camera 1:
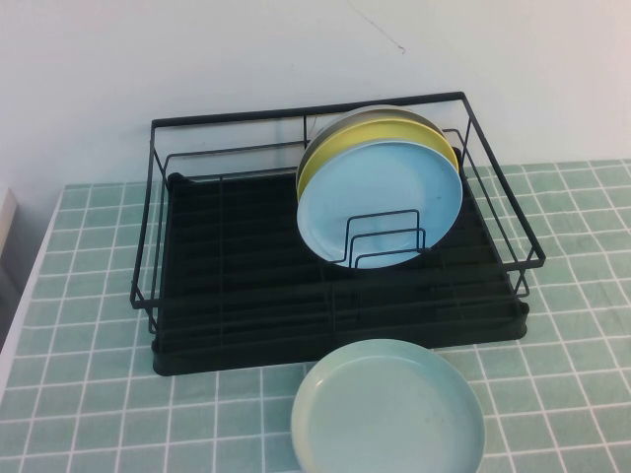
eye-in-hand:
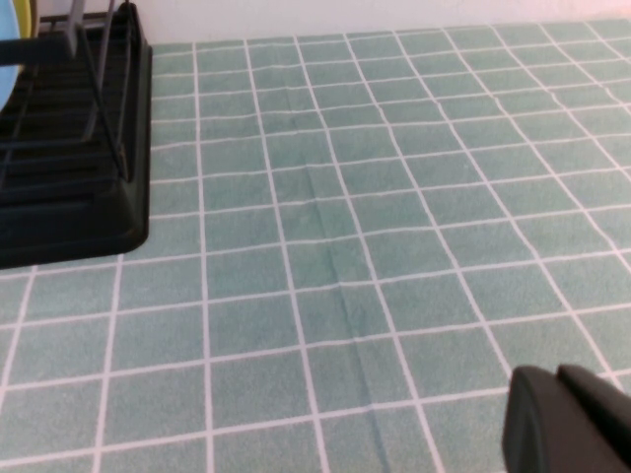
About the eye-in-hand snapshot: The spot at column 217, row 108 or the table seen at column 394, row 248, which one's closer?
the table seen at column 394, row 248
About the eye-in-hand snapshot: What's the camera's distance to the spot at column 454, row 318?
34.1 cm
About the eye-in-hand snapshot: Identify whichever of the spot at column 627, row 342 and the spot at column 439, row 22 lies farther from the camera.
the spot at column 439, row 22
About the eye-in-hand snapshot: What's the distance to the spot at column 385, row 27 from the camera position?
61.0 cm
